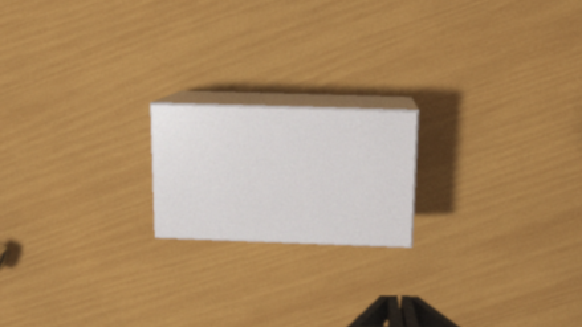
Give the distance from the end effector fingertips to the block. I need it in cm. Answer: About 11.6 centimetres.
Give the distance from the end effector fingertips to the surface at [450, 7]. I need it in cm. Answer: About 16.6 centimetres.
